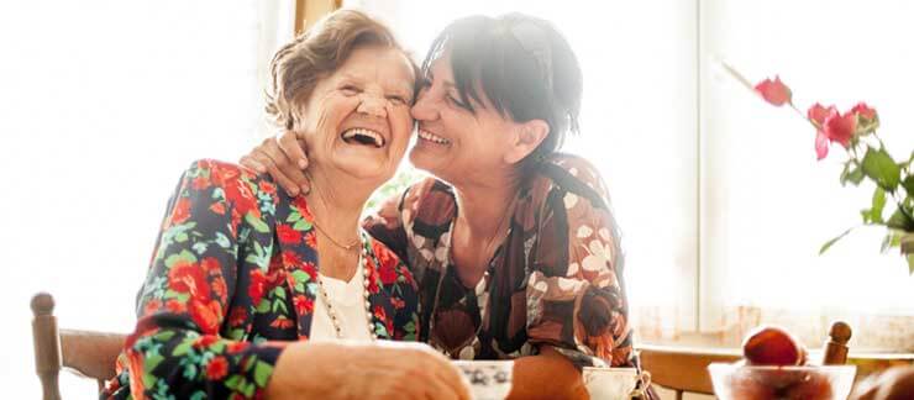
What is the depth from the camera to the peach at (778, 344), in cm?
123.9
